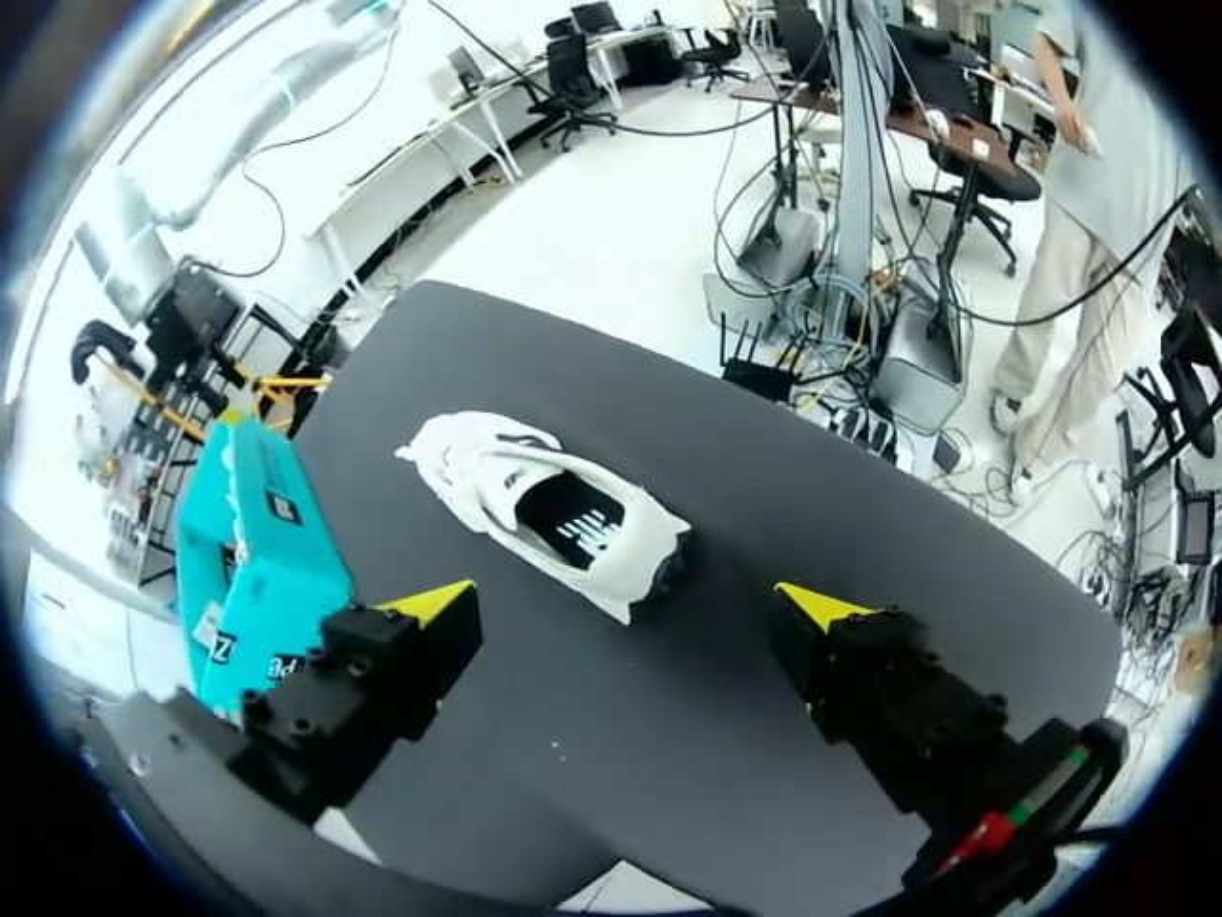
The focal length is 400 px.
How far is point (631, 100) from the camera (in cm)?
288.4
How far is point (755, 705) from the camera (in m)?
0.239
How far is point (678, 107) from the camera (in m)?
2.533
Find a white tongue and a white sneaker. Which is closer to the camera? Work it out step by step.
White tongue: pixel (506, 478), depth ≈ 26.6 cm
White sneaker: pixel (566, 514), depth ≈ 30.3 cm
Depths: 26.6 < 30.3
Answer: white tongue
